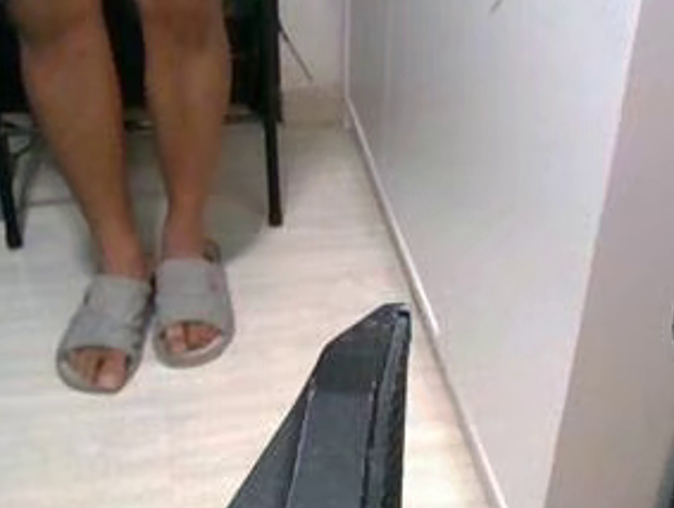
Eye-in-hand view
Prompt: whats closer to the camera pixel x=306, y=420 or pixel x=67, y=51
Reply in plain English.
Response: For pixel x=306, y=420 versus pixel x=67, y=51, closer to the camera is pixel x=306, y=420.

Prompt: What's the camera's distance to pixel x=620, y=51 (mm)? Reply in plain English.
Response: Looking through the camera, pixel x=620, y=51 is about 615 mm away.

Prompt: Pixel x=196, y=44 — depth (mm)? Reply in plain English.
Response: The estimated depth of pixel x=196, y=44 from the camera is 1152 mm.

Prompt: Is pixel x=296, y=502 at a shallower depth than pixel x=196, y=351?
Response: Yes.

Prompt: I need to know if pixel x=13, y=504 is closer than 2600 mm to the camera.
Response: Yes.

